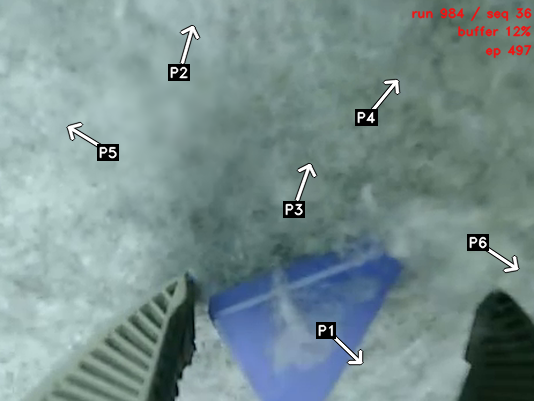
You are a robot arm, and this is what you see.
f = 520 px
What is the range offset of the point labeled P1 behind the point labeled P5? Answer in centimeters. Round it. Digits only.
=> 2
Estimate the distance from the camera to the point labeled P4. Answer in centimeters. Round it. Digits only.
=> 10
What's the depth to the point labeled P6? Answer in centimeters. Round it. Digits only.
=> 12
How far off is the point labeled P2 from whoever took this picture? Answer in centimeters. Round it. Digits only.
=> 10
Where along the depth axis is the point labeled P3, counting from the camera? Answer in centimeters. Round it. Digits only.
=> 11
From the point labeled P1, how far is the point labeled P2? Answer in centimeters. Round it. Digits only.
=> 9
